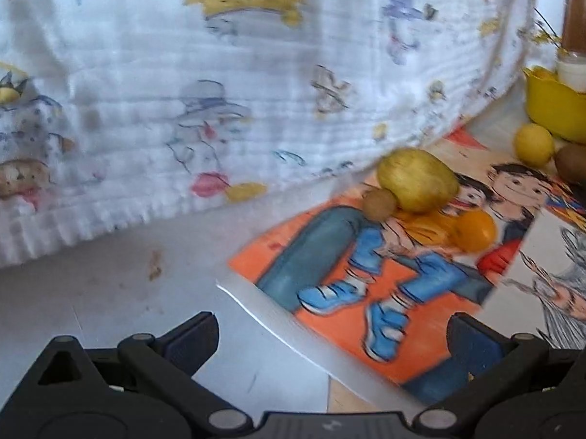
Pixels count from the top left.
<question>Determine whether the large green-yellow fruit at (422,184) or the yellow bowl is closer to the camera.</question>
<answer>the large green-yellow fruit</answer>
<question>Any idea how wide the large green-yellow fruit at (422,184) is?</question>
<answer>6.2 cm</answer>
<question>Give me the depth of the lemon at (535,147).</question>
<answer>38.8 cm</answer>
